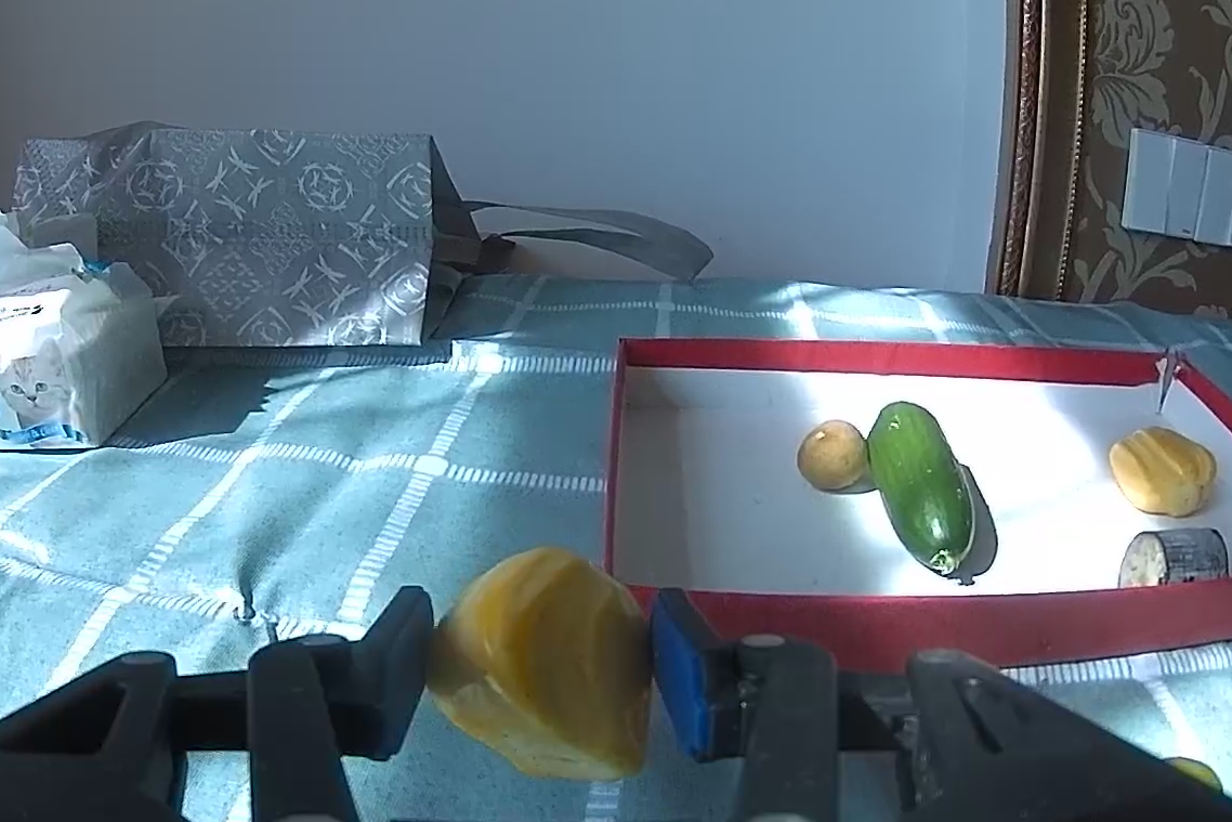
Please work out how wide the small round yellowish fruit near <834, 454> is. Answer in a sentence.
Side to side, the width of the small round yellowish fruit near <834, 454> is about 0.029 m.
Give an estimate of the distance between the yellow chunk near <546, 678> and the cucumber near <921, 484>. Answer in a sentence.
A straight line from the yellow chunk near <546, 678> to the cucumber near <921, 484> would be 0.187 m long.
I want to know how far the dark slice near <1171, 556> is from the small round yellowish fruit near <834, 454>. Answer in a sentence.
The Euclidean distance from the dark slice near <1171, 556> to the small round yellowish fruit near <834, 454> measures 0.137 m.
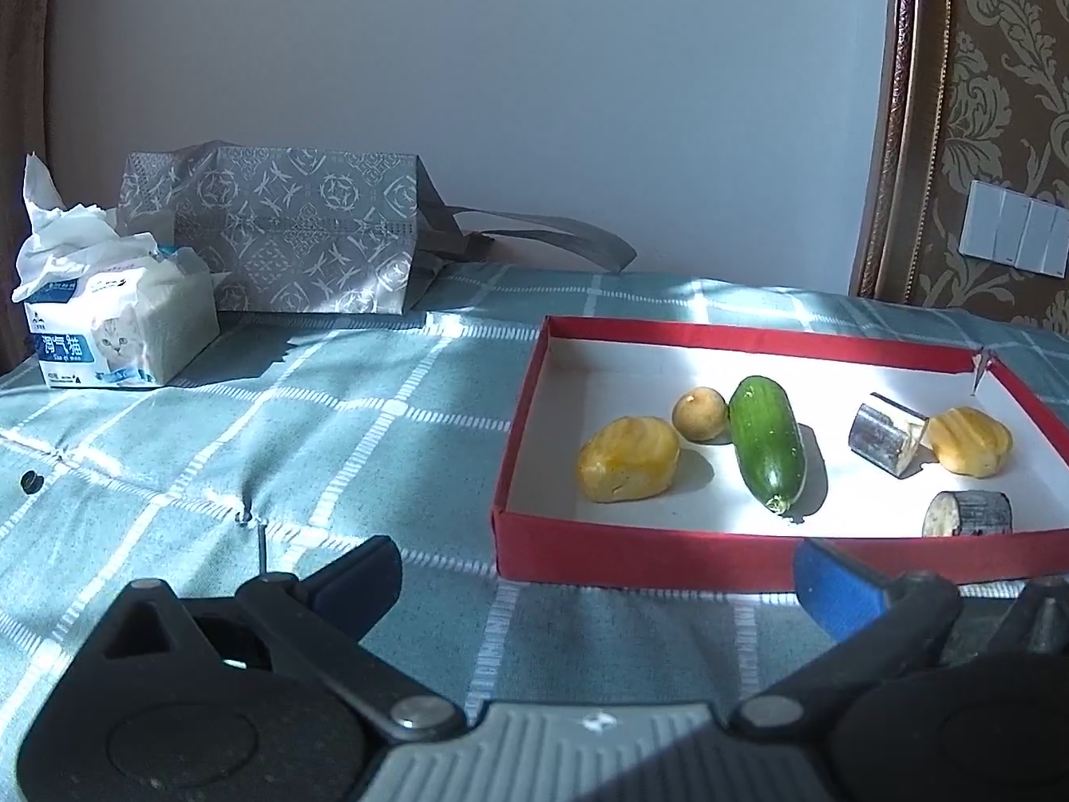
Please work out how wide the cucumber near <767, 442> is. Answer in a sentence.
Side to side, the width of the cucumber near <767, 442> is about 0.031 m.
Give an estimate of the distance between the red tray near <737, 564> and the counter near <219, 449>. Answer in a sentence.
A straight line from the red tray near <737, 564> to the counter near <219, 449> would be 0.260 m long.
